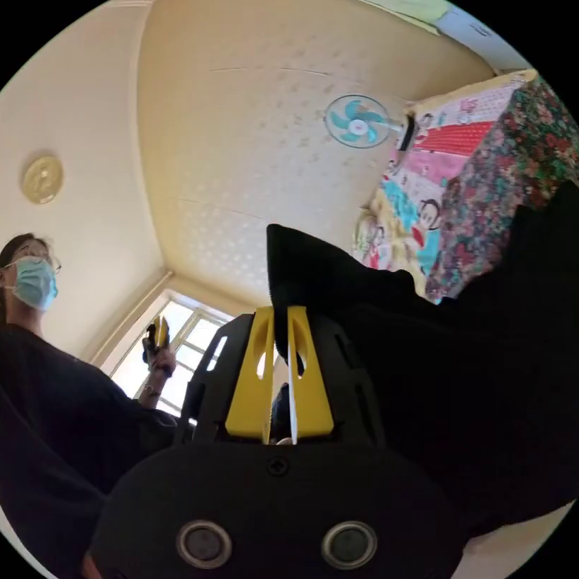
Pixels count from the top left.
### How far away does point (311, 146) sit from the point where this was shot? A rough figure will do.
The camera is 120 centimetres from point (311, 146).

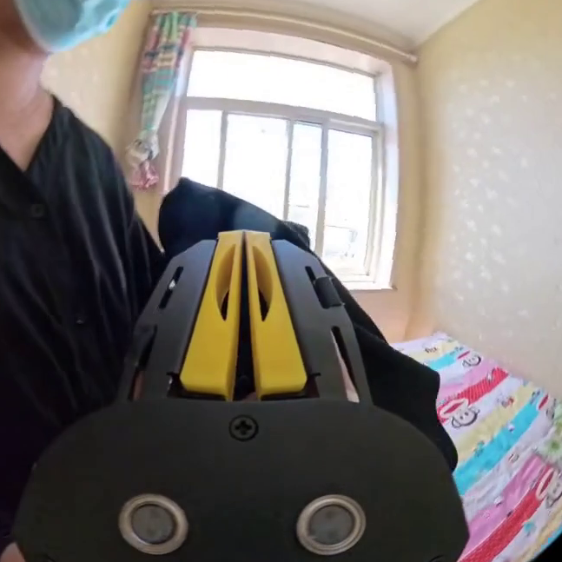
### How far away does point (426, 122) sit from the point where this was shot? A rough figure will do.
The camera is 160 centimetres from point (426, 122).

